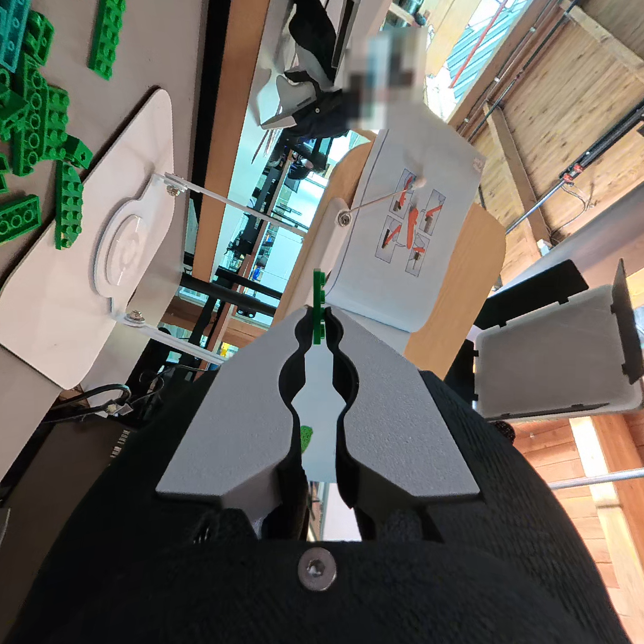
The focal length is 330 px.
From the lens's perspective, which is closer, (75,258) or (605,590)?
(605,590)

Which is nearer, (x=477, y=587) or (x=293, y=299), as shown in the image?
(x=477, y=587)

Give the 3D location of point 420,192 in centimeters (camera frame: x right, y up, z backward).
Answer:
(9.1, 11.8, -31.5)

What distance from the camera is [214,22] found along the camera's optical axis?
0.34 m

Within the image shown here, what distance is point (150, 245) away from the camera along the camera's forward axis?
354mm

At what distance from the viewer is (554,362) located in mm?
568

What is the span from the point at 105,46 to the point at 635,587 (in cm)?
264.7

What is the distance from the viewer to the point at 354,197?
29.0cm

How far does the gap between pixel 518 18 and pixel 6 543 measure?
6.35 meters

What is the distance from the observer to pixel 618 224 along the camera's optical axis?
1.78 m

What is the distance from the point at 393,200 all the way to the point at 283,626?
30.8 centimetres

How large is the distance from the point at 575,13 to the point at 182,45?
582.7 cm

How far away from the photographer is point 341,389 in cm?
10.5

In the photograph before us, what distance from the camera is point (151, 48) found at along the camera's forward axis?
236mm

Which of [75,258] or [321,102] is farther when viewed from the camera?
[321,102]

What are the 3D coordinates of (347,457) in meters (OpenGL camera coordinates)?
(0.005, -0.029, -0.070)

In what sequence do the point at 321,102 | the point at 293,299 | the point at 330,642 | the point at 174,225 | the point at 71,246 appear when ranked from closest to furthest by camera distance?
1. the point at 330,642
2. the point at 71,246
3. the point at 293,299
4. the point at 174,225
5. the point at 321,102

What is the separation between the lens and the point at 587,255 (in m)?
1.99

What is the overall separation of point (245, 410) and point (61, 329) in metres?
0.23

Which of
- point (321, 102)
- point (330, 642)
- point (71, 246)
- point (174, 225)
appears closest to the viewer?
point (330, 642)

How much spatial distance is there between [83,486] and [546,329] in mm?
729

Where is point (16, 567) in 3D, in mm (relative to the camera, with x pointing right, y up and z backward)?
(-272, -220, -285)

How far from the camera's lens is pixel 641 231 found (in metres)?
1.79
